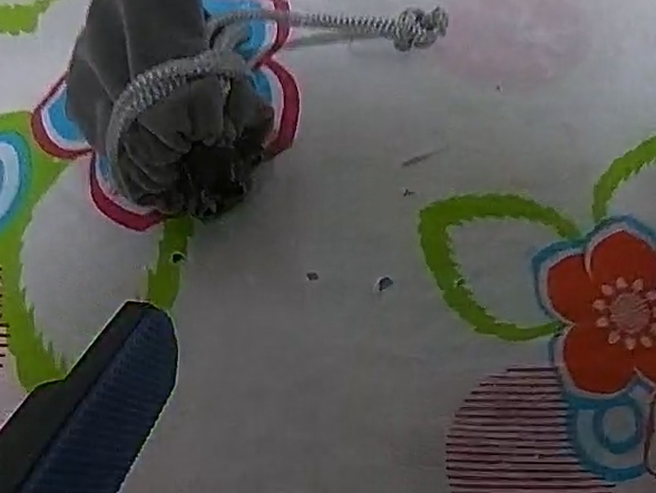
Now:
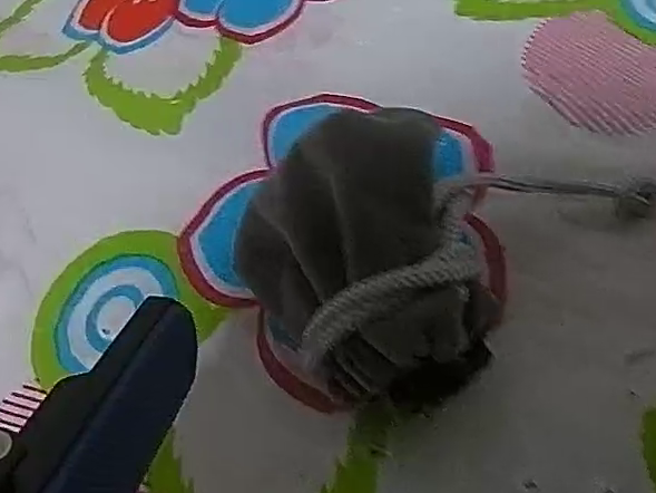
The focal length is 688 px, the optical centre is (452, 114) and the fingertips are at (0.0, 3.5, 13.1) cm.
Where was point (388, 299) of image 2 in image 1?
[158, 87]
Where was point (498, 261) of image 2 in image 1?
[293, 98]
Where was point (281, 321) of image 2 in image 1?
[96, 145]
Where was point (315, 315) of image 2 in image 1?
[110, 119]
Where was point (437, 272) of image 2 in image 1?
[199, 65]
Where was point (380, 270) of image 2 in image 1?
[152, 66]
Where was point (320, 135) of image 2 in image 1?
out of view
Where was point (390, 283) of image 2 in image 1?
[159, 74]
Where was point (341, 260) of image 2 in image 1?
[126, 68]
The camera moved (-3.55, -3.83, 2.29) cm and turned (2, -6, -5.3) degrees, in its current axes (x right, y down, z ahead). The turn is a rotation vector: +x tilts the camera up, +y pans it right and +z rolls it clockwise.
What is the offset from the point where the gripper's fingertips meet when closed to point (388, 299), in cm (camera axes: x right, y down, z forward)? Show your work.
Same point in image 1: (158, 87)
Lens distortion: large, but it mostly cancels out here
Without the rotation = (158, 87) rotated by (-2, 6, 5.3) degrees = (243, 89)
Parallax in y = 89 - 299 = -210 px
Pixels from centre = 89 - 114 = -25 px
Depth = (focal length · move down - pixels from centre · move ahead) / parallax = (688 · (-3.83) - (-25) · 2.29) / (-210) = (-2635.04 - (-57.25)) / (-210) = -2577.79 / (-210) = 12.3 cm
Right of the camera = (x - centre x) · depth / focal length = (388 - 452) · 12.3 / 688 = -1.1 cm
Down from the camera = (y - centre y) · depth / focal length = (299 - 114) · 12.3 / 688 = 3.3 cm
From the fingertips = (right, down, depth) - fingertips = (-1.1, 3.3, 12.3) - (0.0, 3.5, 13.1) = (-1.1, -0.2, -0.8) cm
If I closed now, would that point be between the fingertips? yes
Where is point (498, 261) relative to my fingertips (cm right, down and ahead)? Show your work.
Same point in image 1: (293, 98)
Lens distortion: small
Without the rotation = (293, 98) rotated by (-2, 6, 5.3) degrees = (368, 111)
Parallax in y = 111 - 261 = -150 px
Pixels from centre = 111 - 114 = -3 px
Depth = (focal length · move down - pixels from centre · move ahead) / parallax = (688 · (-3.83) - (-3) · 2.29) / (-150) = (-2635.04 - (-6.87)) / (-150) = -2628.17 / (-150) = 17.5 cm
Right of the camera = (x - centre x) · depth / focal length = (498 - 452) · 17.5 / 688 = 1.2 cm
Down from the camera = (y - centre y) · depth / focal length = (261 - 114) · 17.5 / 688 = 3.7 cm
From the fingertips = (right, down, depth) - fingertips = (1.2, 3.7, 17.5) - (0.0, 3.5, 13.1) = (1.2, 0.2, 4.4) cm
If I closed now, would that point be between the fingertips? no
